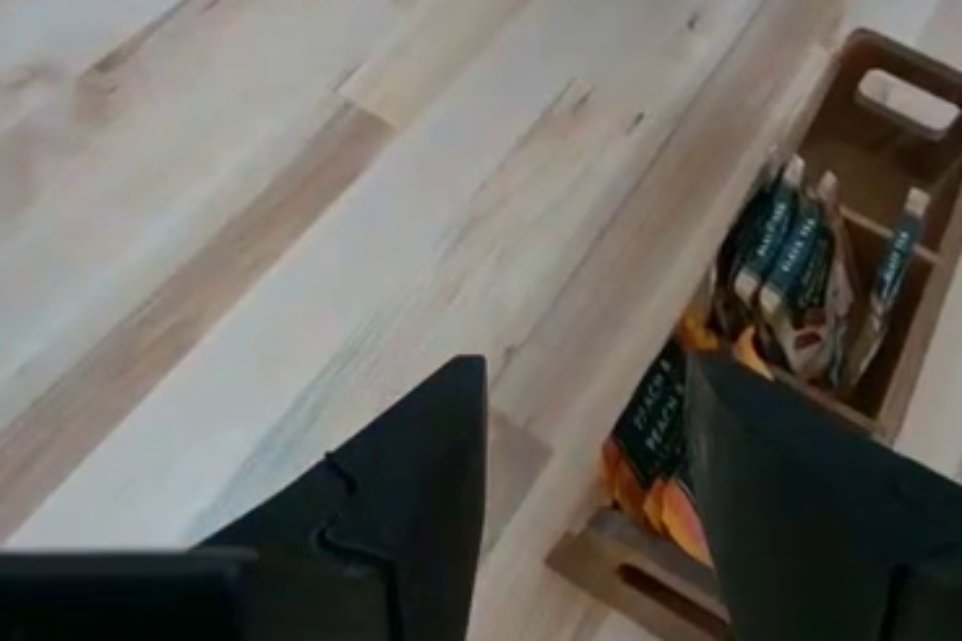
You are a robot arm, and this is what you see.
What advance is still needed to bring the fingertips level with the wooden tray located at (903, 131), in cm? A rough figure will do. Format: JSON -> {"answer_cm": 27}
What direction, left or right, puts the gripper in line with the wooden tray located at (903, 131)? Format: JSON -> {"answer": "right"}
